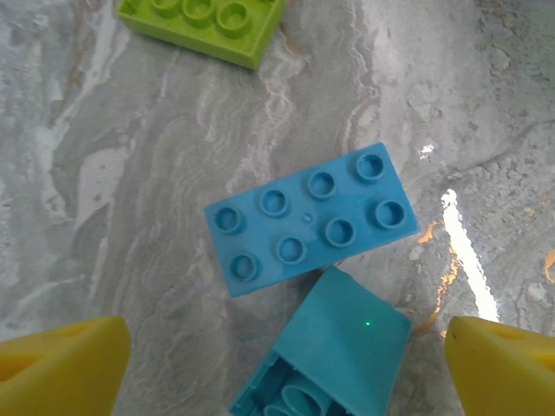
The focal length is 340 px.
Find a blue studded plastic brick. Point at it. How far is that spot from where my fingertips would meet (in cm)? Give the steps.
Where the fingertips would meet: pixel (286, 336), depth ≈ 9.3 cm
Blue studded plastic brick: pixel (343, 207), depth ≈ 10.7 cm
Ahead = object depth − fingertip depth = 10.7 − 9.3 = 1.4 cm
Right of the fingertips ≈ 1.8 cm
Down from the fingertips ≈ -3.5 cm
Distance = √(ahead² + right² + down²) = √(1.4² + 1.8² + (-3.5)²) = 4.2 cm
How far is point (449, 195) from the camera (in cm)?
12.4
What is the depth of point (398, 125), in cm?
13.1
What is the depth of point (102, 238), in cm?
13.7
